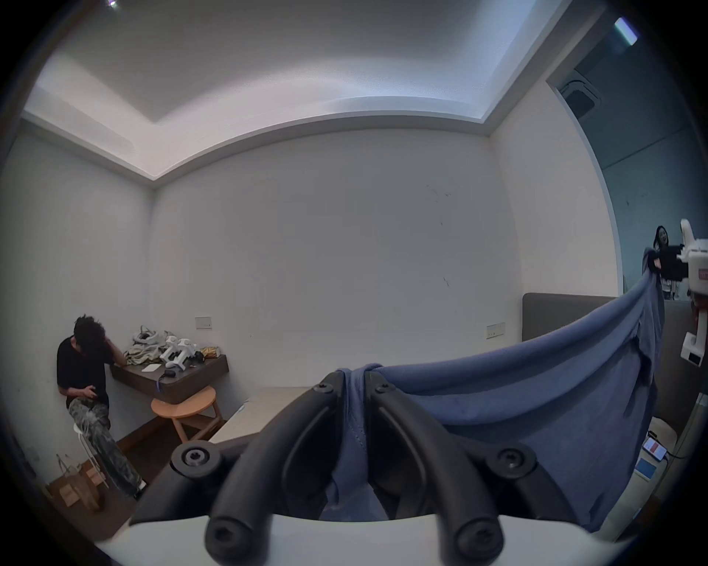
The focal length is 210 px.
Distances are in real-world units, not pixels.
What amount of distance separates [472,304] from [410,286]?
0.470 m

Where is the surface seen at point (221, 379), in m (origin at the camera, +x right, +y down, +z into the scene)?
(-1.060, 0.765, 1.347)

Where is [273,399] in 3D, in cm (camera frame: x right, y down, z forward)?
(-52.2, 74.1, 114.9)

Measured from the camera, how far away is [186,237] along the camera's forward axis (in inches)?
53.59

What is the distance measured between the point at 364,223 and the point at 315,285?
1.654 feet

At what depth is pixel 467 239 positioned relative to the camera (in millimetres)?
1294

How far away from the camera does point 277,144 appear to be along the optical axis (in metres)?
1.339

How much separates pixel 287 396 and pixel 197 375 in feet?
2.008

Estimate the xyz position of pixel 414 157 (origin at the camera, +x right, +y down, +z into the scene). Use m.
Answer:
(0.435, -0.920, 1.307)

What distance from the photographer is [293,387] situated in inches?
51.82

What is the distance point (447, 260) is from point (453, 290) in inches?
8.09

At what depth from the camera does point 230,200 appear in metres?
1.347

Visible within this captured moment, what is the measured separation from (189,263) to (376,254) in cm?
147.8

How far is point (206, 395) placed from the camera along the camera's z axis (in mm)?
944

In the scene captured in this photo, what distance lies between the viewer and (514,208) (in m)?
1.257

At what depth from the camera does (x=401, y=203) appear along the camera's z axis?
1308mm

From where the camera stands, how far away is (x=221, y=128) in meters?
1.256

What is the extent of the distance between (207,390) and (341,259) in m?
1.225
